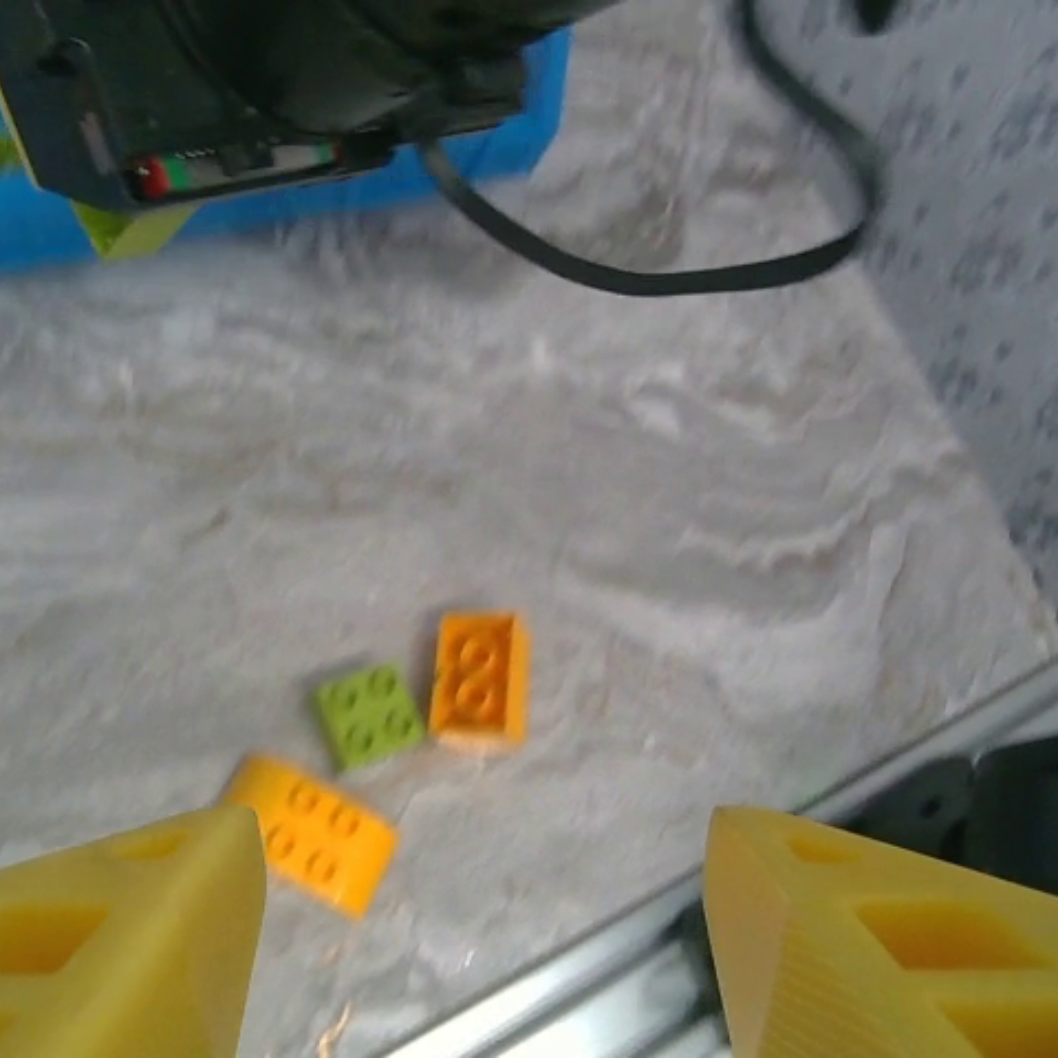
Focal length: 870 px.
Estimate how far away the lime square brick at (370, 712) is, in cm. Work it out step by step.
Actual span ~ 3.4 cm
Opposite edges: (323, 733), (410, 696)
Span in pixels = sqrt((410 - 323)**2 + (733 - 696)**2) = 95 px
Depth = focal length * actual span / span in pixels = 870 * 3.4 / 95 = 31.1 cm
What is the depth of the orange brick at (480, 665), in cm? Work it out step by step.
Actual span ~ 5.2 cm
Opposite edges: (476, 747), (484, 611)
Span in pixels = sqrt((484 - 476)**2 + (747 - 611)**2) = 136 px
Depth = focal length * actual span / span in pixels = 870 * 5.2 / 136 = 33.3 cm
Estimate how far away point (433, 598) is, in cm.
36.2
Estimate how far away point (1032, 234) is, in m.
0.56
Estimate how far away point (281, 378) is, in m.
0.37
